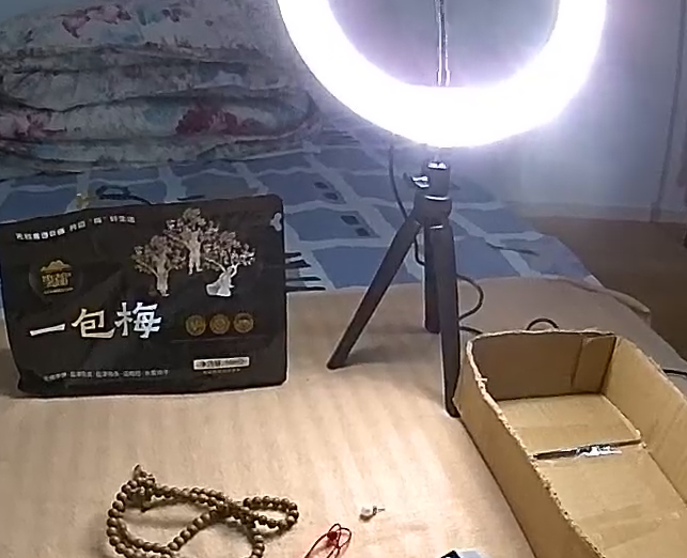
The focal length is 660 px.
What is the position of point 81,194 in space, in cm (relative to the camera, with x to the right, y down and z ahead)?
(-43.6, -15.2, 105.2)

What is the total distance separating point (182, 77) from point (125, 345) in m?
0.778

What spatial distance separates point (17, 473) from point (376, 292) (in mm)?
337

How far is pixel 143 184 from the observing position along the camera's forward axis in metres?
1.098

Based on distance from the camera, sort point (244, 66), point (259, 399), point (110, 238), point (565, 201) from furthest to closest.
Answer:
point (565, 201) → point (244, 66) → point (259, 399) → point (110, 238)

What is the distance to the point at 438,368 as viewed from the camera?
2.030 ft

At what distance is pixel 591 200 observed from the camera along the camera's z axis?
7.190 feet

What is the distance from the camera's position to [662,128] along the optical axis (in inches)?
84.12

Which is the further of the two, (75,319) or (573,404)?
(573,404)

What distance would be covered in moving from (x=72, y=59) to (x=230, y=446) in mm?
886

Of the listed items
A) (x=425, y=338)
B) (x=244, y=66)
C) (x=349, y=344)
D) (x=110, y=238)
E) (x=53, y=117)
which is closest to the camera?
(x=110, y=238)

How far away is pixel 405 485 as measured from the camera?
0.467 m

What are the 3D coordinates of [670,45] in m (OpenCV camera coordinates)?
(1.196, -0.818, 2.011)

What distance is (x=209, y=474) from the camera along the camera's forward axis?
0.453 m

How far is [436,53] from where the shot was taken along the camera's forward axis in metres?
0.495

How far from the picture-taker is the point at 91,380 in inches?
20.77

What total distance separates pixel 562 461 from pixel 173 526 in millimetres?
306

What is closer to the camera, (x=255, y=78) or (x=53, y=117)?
(x=53, y=117)

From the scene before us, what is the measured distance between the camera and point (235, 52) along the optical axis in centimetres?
116.1

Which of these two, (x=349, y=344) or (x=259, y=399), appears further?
(x=349, y=344)

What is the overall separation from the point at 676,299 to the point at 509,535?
1.520 m

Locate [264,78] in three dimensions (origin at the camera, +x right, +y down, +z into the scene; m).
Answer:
(-0.133, -0.380, 1.211)

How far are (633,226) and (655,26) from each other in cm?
69.5
